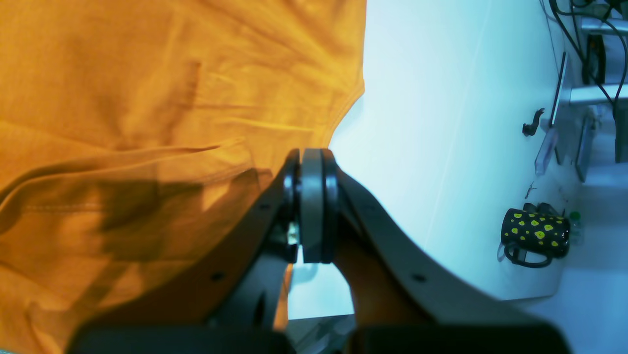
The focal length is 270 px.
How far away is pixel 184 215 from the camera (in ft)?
0.528

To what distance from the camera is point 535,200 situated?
28.43 inches

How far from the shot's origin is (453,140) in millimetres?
376

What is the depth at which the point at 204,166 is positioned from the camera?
0.540ft

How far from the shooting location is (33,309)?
0.124 m

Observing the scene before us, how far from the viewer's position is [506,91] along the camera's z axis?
484 millimetres

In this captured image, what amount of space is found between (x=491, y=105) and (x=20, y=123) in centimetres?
54.9

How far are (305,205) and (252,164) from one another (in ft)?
0.331

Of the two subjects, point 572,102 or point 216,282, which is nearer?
point 216,282

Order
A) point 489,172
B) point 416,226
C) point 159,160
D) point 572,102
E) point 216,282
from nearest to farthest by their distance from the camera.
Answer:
1. point 216,282
2. point 159,160
3. point 416,226
4. point 489,172
5. point 572,102

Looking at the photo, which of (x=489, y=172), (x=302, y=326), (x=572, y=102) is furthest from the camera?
(x=572, y=102)

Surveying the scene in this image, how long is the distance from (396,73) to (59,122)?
264 mm

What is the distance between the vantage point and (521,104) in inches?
21.61

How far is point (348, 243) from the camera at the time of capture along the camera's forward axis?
0.290ft

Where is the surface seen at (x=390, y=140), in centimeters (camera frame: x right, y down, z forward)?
(8.0, -3.8, 28.4)

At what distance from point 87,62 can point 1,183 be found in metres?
0.063

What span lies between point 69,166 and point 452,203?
0.428 meters

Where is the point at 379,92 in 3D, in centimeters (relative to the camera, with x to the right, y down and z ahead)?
(6.3, -8.2, 26.0)

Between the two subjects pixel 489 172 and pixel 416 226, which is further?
pixel 489 172

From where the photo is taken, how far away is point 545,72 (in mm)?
638

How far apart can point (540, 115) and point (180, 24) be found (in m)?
0.810

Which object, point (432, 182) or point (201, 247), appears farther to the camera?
point (432, 182)

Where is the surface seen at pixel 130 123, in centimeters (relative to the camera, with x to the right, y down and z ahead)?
(-9.6, -2.8, 13.9)
